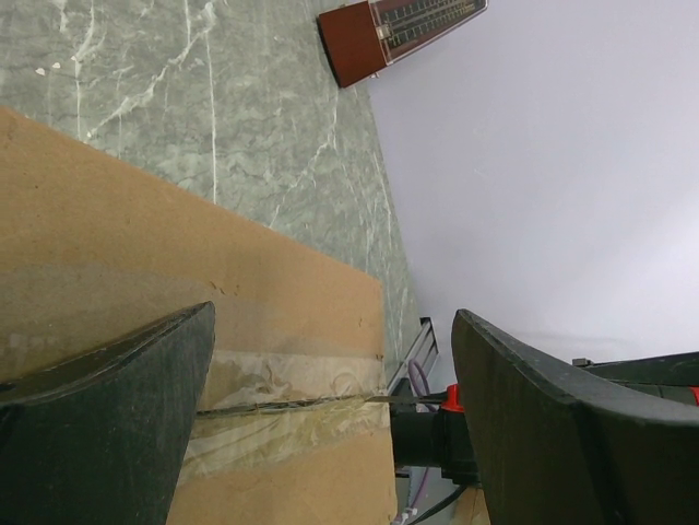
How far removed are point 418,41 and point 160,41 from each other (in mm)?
351

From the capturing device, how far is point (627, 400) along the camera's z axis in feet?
0.233

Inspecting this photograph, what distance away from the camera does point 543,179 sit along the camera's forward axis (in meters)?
0.654

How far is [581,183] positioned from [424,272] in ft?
0.931

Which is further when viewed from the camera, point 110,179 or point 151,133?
point 151,133

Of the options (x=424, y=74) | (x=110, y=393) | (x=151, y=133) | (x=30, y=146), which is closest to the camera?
(x=110, y=393)

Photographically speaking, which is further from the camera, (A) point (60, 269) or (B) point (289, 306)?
(B) point (289, 306)

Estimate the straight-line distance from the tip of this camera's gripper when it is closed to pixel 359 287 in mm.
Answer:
139

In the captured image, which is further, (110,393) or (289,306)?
(289,306)

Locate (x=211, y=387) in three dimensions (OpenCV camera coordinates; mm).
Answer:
(-51, 45, 158)

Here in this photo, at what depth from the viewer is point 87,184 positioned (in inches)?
4.88

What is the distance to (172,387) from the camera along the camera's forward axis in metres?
0.115

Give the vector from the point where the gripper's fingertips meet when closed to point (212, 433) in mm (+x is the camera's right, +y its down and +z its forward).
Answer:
(-44, 44, 7)

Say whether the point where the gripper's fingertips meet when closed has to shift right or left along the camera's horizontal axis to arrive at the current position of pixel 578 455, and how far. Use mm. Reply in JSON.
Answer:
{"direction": "right", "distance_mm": 42}

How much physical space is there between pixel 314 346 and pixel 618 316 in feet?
2.035

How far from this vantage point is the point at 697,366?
23.2cm

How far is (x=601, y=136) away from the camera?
610 millimetres

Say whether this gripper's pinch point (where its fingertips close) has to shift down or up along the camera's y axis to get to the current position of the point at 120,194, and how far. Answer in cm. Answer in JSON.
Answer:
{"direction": "up", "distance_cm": 4.0}

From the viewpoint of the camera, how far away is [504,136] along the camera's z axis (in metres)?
0.659

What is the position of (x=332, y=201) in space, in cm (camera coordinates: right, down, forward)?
(-1.8, -7.4, 50.3)

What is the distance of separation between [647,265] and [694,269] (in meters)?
0.057

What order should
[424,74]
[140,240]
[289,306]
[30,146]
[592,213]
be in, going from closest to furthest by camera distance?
[30,146] < [140,240] < [289,306] < [592,213] < [424,74]

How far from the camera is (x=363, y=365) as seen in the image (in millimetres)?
273

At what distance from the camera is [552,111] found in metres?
0.626

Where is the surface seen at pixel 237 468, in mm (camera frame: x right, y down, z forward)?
(-43, 80, 166)

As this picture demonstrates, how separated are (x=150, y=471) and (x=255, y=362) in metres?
0.079

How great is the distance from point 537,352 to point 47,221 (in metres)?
0.130
